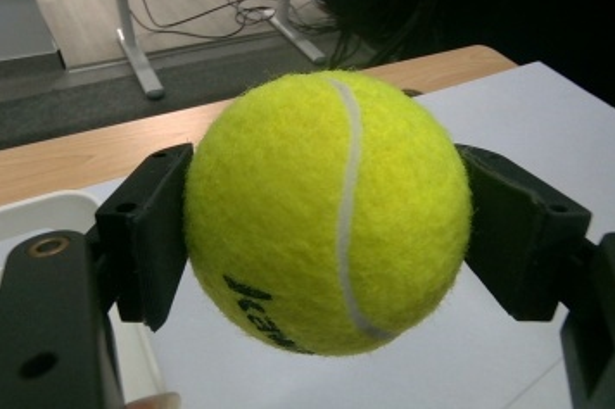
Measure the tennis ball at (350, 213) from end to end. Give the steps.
Real size ≈ 5.6 cm
Edges: (185, 213), (470, 213)
Size in the image = 470 − 185 = 285 px
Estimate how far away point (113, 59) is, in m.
1.644
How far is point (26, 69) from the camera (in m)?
1.502
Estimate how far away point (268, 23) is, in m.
2.046
